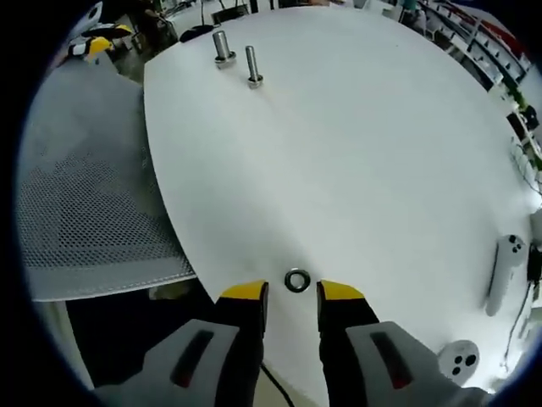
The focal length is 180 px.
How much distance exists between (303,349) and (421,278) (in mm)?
127

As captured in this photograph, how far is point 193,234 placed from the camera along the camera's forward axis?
145 mm

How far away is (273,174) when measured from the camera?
0.16 metres

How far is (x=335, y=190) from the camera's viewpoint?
151mm

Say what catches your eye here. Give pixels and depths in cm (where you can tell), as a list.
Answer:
- white table (356, 144): 16.5 cm
- small metal washer (298, 281): 13.1 cm
- thinner stud (252, 67): 16.5 cm
- thicker stud (223, 47)
- white mesh chair (85, 196)

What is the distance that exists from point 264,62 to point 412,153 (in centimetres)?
25.1

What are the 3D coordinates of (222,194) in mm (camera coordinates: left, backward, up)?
(54, -155, 8)

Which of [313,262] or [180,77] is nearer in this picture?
[313,262]

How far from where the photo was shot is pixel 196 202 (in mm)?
154

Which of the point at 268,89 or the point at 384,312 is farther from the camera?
the point at 268,89

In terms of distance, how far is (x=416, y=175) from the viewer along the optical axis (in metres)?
0.15

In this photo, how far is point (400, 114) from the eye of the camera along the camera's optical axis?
17.9 cm

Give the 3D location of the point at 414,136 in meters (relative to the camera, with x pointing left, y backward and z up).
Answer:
(-0.166, -0.169, 0.085)

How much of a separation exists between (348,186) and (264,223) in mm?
80

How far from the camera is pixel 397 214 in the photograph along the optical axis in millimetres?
142

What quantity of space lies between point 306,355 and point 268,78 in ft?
1.04

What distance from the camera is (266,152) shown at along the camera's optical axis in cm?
16.5

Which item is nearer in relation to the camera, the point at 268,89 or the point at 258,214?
the point at 258,214
